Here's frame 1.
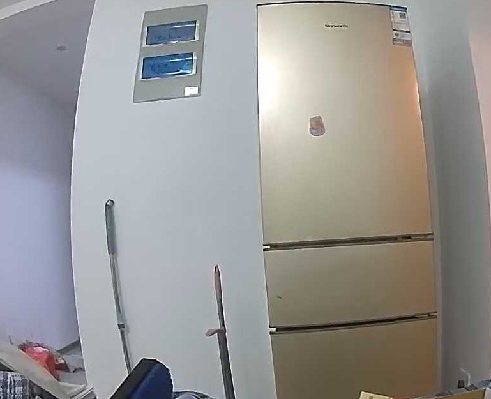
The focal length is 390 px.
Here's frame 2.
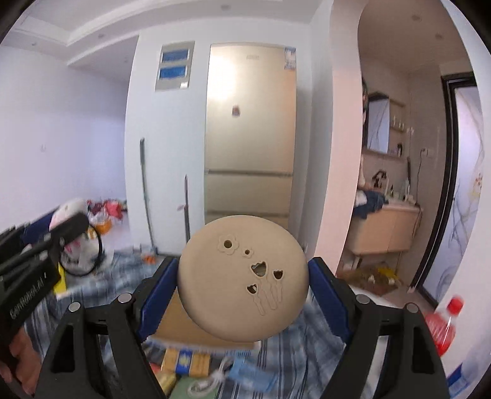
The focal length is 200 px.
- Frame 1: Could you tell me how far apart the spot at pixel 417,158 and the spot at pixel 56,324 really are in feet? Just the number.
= 11.2
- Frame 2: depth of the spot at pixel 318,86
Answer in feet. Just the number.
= 4.2
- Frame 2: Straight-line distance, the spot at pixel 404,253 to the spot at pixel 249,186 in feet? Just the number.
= 6.0
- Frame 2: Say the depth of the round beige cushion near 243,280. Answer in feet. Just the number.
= 0.3
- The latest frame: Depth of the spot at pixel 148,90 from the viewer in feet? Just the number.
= 4.8
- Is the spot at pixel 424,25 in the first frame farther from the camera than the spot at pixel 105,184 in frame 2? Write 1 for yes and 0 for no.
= 0
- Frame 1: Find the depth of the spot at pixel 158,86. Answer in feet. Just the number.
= 5.9
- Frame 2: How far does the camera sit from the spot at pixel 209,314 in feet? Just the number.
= 0.3
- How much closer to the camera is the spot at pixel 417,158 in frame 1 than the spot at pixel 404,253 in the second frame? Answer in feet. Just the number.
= 1.2
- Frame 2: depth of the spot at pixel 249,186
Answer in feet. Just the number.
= 3.8
